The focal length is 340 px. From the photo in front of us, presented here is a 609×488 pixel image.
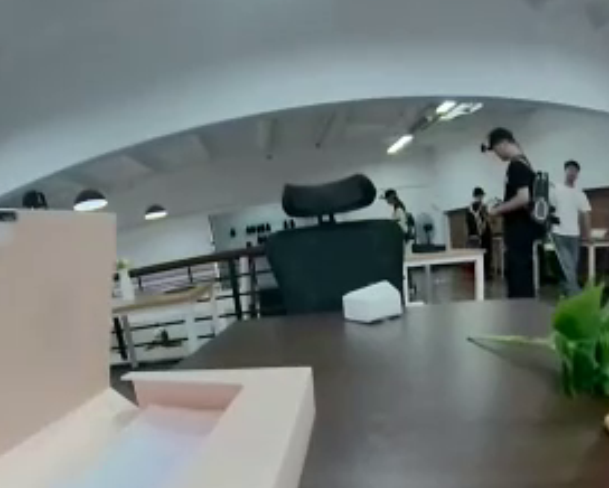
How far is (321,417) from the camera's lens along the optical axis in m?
0.346

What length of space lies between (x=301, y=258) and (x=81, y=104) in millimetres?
2960

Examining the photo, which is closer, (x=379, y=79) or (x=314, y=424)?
(x=314, y=424)

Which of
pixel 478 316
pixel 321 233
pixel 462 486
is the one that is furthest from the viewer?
pixel 321 233

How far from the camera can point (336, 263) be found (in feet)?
4.167

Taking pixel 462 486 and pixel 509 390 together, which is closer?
pixel 462 486

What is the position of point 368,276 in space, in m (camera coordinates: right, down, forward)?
(0.231, 0.112, 1.276)

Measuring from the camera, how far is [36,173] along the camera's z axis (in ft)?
9.107

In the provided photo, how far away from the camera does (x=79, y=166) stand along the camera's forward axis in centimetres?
289.1

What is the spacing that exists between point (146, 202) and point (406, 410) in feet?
15.341

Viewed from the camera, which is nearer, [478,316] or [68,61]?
[478,316]

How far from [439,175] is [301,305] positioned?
4.844 metres

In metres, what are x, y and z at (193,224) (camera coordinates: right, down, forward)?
(-1.465, -0.302, 4.520)

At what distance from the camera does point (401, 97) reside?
3.115 m

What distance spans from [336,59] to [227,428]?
3368mm

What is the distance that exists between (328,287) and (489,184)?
17.145ft

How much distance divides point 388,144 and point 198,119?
3.226 meters

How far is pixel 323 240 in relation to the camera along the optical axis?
50.17 inches

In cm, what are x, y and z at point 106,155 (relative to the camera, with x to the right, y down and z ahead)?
(-176.9, -93.2, 289.7)

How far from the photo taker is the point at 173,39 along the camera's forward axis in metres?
2.940

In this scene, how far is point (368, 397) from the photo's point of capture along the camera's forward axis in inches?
15.31

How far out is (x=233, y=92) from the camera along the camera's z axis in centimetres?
298.6

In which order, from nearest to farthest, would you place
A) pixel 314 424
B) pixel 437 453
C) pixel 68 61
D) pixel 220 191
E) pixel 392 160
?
pixel 437 453 → pixel 314 424 → pixel 68 61 → pixel 220 191 → pixel 392 160
